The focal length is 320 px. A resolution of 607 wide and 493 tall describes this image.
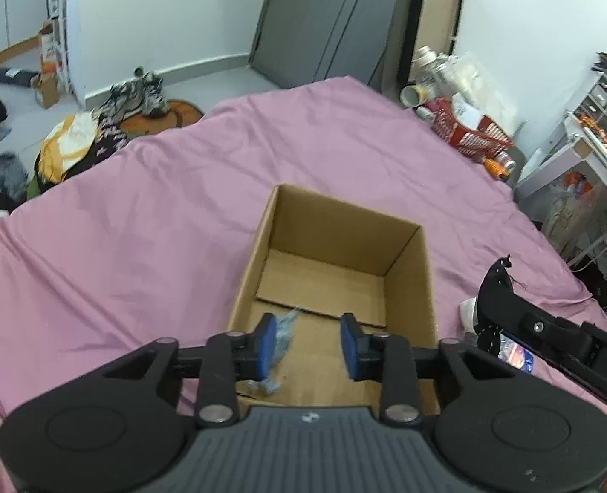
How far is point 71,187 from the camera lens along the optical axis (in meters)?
0.325

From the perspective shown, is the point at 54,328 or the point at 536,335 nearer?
the point at 536,335

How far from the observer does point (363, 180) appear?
468 millimetres

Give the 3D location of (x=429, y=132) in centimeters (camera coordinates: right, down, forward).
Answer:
(27.1, -24.7, 61.8)

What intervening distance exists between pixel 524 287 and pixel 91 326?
59.5cm

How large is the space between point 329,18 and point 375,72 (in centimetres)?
32.9

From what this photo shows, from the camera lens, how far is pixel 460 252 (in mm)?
433

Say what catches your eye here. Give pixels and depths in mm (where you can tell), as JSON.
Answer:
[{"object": "open cardboard box", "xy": [411, 267], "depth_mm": 303}, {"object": "blue denim pouch", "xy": [281, 344]}, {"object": "red basket", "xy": [469, 133], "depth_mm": 595}]

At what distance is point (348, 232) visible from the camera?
0.326 meters

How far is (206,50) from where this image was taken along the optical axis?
126.8 cm

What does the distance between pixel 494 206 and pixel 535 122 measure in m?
0.589

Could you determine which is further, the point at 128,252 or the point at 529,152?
the point at 529,152

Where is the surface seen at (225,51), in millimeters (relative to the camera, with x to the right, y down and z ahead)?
(-397, -982, 1355)

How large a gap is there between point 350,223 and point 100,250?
0.892 feet

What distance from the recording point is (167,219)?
1.124ft

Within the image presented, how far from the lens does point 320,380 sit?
0.921 feet

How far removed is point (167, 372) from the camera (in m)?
0.078

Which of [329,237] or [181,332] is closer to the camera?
[181,332]
